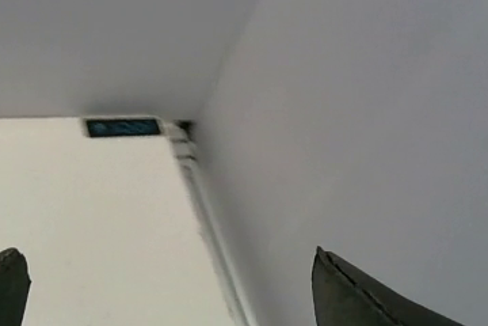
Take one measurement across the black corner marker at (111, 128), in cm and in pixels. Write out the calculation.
Real size ≈ 10.3 cm
Opposite edges: (86, 128), (160, 128)
Size in the image = 160 − 86 = 74 px
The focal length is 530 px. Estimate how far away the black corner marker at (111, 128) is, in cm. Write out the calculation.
Distance from the camera = focal length × real size ÷ size in the image = 530 × 10.3 ÷ 74 = 73.8 cm
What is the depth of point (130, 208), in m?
0.655
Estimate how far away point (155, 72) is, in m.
0.680
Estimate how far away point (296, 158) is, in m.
0.582
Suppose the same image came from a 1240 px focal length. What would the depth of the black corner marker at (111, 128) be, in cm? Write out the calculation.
Distance from the camera = focal length × real size ÷ size in the image = 1240 × 10.3 ÷ 74 = 172.6 cm
